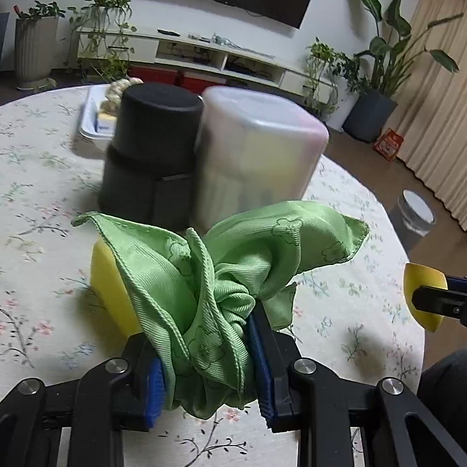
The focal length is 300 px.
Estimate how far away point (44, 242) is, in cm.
21.8
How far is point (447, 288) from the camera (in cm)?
18.5
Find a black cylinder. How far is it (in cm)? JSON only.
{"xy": [151, 151], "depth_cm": 21.5}
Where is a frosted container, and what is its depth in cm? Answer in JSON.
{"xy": [259, 149], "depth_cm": 21.9}
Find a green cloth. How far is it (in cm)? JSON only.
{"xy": [193, 291], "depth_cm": 10.3}
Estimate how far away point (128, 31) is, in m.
1.44
